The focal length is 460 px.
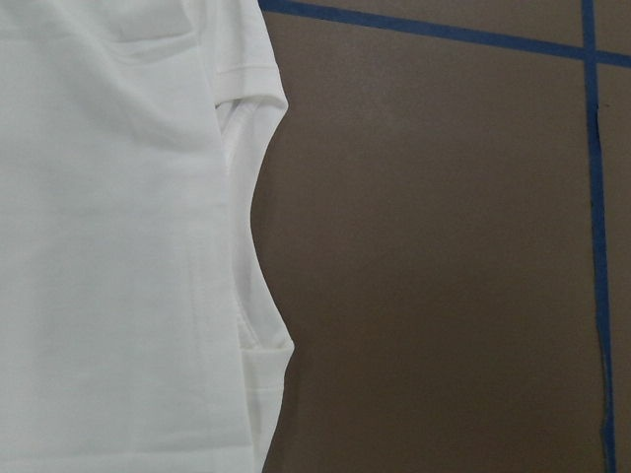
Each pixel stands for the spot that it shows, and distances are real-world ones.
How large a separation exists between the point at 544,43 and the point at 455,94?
0.269 ft

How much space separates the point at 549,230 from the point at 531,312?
56 mm

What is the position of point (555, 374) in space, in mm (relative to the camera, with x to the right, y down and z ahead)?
(146, 86, 279)

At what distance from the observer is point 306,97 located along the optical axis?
28.6 centimetres

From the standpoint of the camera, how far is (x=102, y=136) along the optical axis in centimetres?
26.0

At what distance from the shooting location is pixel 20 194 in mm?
250

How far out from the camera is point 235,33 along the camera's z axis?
0.284 m

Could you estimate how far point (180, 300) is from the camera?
249 millimetres

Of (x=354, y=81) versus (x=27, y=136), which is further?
(x=354, y=81)

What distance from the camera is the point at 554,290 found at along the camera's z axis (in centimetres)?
28.9

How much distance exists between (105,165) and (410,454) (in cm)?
23.8

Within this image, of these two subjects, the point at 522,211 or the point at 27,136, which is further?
the point at 522,211

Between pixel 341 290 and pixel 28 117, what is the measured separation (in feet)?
0.669

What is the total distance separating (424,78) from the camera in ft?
0.987

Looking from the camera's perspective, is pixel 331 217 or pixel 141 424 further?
pixel 331 217

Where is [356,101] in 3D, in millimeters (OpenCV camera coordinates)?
(25, -86, 291)

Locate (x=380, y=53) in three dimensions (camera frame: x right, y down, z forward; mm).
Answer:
(42, -119, 299)

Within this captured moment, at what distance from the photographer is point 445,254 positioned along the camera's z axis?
11.11 inches

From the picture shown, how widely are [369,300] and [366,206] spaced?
0.187ft

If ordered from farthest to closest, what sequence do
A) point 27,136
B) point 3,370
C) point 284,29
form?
point 284,29 > point 27,136 > point 3,370

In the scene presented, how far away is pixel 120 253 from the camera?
0.815 feet

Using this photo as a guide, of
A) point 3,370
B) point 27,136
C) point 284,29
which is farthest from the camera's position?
point 284,29

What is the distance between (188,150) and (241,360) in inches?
4.84
